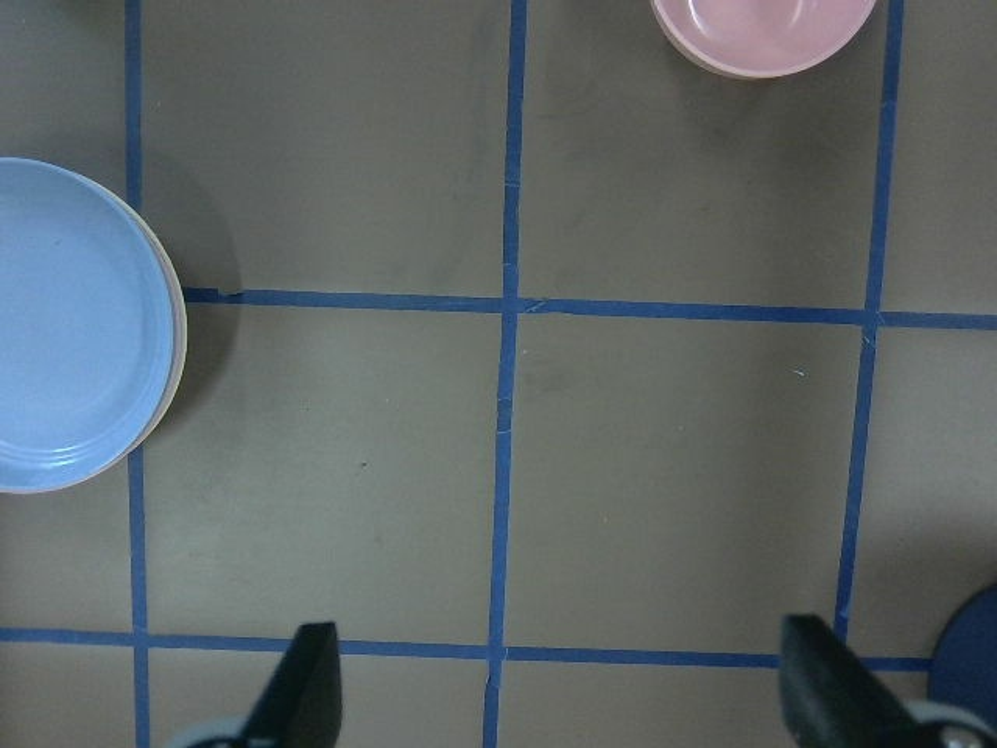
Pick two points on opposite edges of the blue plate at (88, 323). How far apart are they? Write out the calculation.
Physical size ≈ 18.1 cm
Edge pixels: (88, 179), (88, 477)
Size in pixels = 477 - 179 = 298 px
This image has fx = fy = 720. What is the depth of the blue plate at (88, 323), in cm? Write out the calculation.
Distance = focal length * physical size / size in pixels = 720 * 18.1 / 298 = 43.7 cm
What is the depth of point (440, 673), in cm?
50.5
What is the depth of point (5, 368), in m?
0.482
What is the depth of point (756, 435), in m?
0.491
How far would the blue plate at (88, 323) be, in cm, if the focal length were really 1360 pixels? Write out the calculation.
Distance = focal length * physical size / size in pixels = 1360 * 18.1 / 298 = 82.6 cm
